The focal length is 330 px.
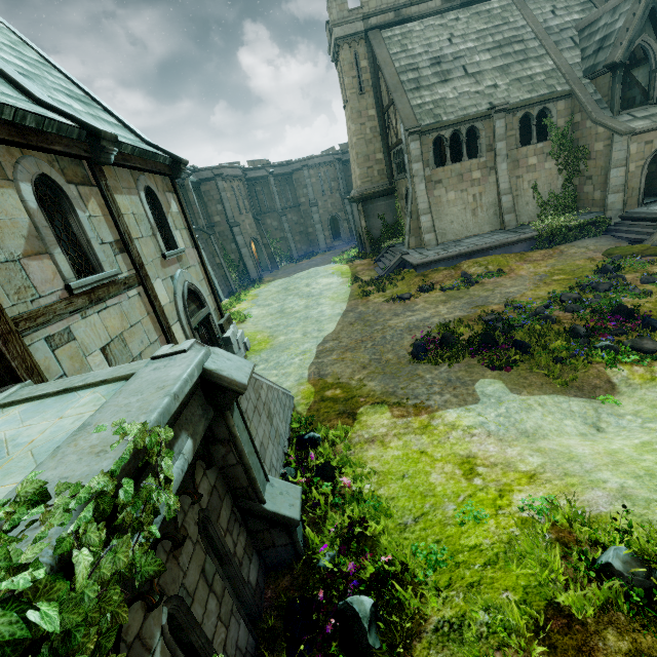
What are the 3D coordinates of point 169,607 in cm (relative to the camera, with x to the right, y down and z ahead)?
(-149, 261, 308)

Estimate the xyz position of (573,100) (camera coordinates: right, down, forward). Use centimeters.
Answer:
(1386, -1293, 1859)

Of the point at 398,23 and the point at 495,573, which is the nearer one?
the point at 495,573

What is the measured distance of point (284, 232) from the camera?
37.3m

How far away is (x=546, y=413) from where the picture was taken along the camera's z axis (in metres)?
7.21

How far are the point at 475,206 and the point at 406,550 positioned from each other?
20.5 metres

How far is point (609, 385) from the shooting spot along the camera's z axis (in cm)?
764

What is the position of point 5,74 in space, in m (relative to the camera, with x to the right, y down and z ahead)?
(-6.24, -4.91, 6.35)

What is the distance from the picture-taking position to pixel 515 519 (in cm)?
464

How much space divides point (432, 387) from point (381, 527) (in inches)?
172

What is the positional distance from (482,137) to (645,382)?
17.3m

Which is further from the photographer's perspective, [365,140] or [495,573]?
[365,140]

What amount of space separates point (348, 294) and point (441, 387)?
36.9ft

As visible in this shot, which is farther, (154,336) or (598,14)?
(598,14)

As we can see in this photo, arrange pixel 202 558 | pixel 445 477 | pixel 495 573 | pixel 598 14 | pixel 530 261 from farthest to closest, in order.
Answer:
pixel 598 14 → pixel 530 261 → pixel 445 477 → pixel 495 573 → pixel 202 558

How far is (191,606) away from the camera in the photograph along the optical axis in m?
3.37

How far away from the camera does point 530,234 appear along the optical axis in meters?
17.6

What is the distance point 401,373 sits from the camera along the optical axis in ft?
32.4

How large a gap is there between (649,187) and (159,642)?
2863 centimetres

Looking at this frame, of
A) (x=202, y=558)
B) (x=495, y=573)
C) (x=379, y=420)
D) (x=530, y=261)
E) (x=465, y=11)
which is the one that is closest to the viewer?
(x=202, y=558)

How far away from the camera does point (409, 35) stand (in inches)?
842

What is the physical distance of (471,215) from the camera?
20344 mm

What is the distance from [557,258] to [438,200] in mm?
7425
